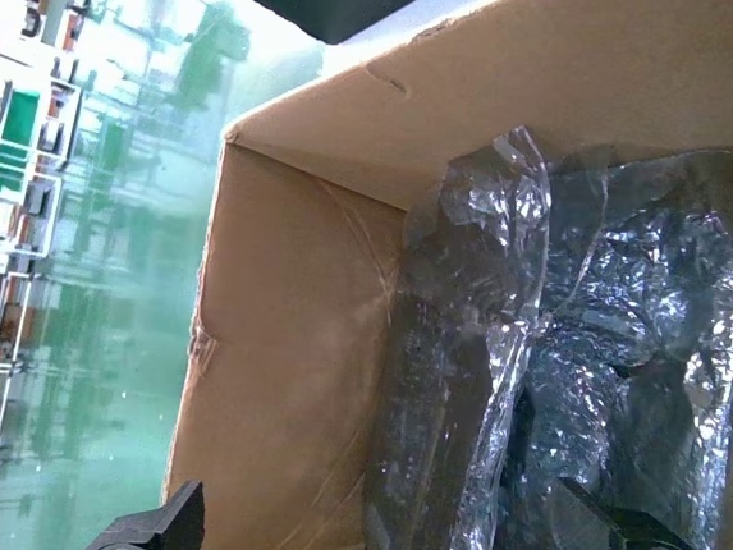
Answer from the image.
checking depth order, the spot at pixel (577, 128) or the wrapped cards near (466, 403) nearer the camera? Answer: The spot at pixel (577, 128)
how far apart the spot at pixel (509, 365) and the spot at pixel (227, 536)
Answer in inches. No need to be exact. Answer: About 7 in
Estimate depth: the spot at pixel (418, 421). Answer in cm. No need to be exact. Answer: About 28 cm
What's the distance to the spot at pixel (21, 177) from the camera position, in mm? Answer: About 5239 mm
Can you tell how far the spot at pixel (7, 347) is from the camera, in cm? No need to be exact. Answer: About 513 cm
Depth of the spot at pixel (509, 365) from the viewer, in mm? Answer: About 220 mm
